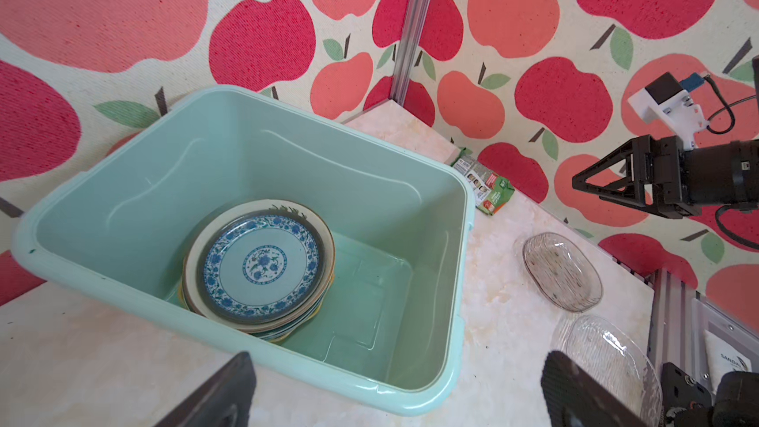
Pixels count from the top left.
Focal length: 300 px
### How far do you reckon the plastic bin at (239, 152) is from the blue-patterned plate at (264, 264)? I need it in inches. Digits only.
6.1

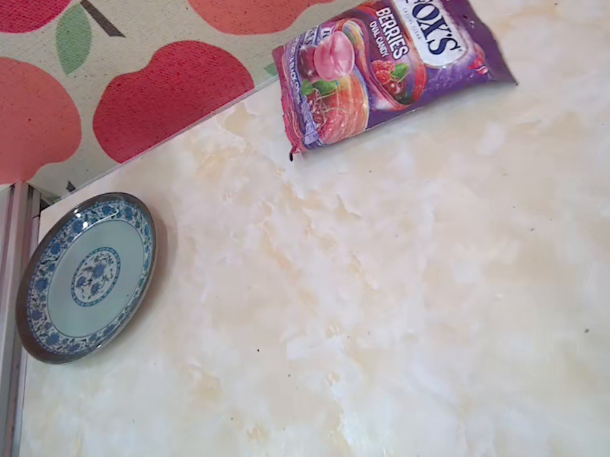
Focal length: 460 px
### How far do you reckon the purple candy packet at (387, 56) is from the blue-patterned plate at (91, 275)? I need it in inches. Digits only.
11.9

